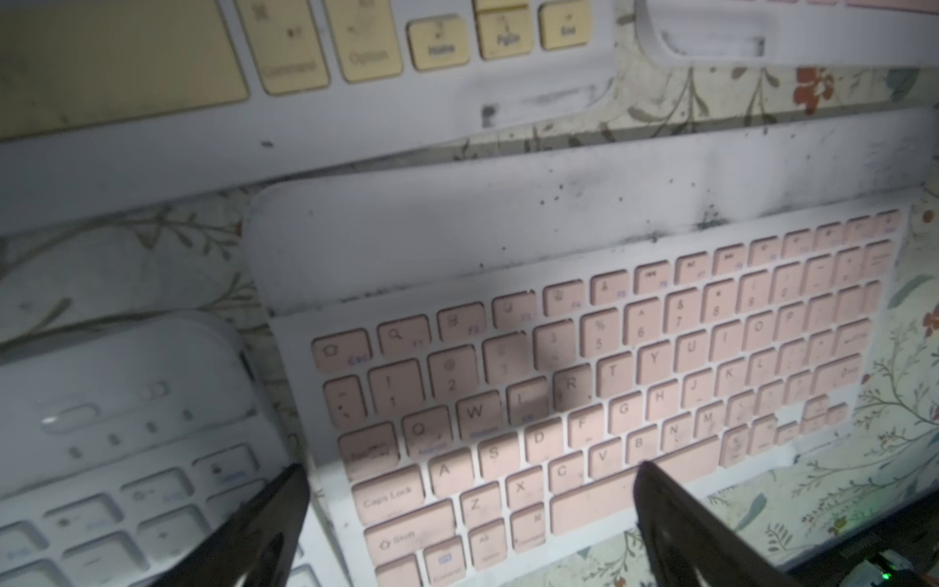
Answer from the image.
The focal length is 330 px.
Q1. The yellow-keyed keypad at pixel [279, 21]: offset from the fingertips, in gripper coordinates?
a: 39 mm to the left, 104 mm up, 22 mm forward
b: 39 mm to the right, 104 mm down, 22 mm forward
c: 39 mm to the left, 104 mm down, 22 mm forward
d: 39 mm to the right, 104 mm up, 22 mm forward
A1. a

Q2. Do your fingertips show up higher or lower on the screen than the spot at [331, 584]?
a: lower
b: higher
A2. b

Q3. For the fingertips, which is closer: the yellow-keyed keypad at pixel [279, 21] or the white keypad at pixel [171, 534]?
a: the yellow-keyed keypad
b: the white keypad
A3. b

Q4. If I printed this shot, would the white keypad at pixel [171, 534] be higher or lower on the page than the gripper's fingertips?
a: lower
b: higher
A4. a

